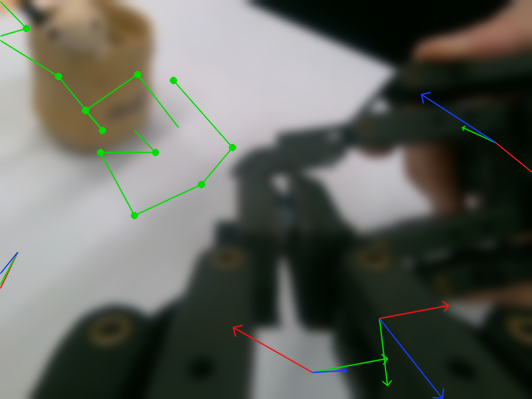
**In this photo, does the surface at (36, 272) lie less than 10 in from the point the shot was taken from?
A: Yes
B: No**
A

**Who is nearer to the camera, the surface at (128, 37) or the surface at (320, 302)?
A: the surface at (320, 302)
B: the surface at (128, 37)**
A

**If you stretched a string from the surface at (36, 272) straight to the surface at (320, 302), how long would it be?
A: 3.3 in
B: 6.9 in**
B

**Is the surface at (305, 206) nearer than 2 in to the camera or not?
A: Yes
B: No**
B

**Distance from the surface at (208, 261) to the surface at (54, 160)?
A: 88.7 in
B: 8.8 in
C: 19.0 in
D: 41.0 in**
B

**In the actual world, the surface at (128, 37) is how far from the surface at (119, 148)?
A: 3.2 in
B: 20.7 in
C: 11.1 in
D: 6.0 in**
A

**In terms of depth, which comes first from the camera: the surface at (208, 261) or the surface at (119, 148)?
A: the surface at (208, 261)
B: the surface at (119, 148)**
A

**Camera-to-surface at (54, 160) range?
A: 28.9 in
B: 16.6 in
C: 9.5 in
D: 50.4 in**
C

